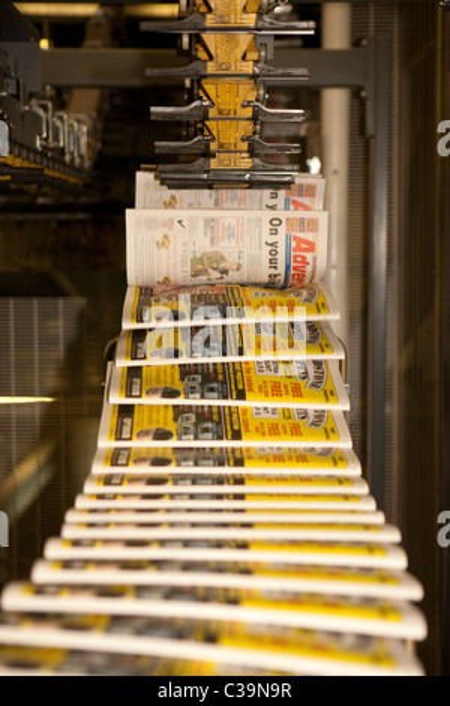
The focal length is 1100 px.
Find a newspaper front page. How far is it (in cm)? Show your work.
Location: (225, 305)
Opposite edges: (123, 307), (335, 302)
Apparent size = √((335 − 123)² + (307 − 302)²) = 212 px
Actual size ≈ 32.0 cm
Distance from the camera = focal length × actual size / apparent size = 1100 × 32.0 / 212 = 166.0 cm
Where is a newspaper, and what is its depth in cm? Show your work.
Location: (233, 577)
Opposite edges: (32, 568), (422, 586)
Apparent size = √((422 − 32)² + (586 − 568)²) = 390 px
Actual size ≈ 42.2 cm
Distance from the camera = focal length × actual size / apparent size = 1100 × 42.2 / 390 = 119.0 cm
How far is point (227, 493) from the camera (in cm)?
136.7
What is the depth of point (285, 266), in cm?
177.3
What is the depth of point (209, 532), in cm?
126.5
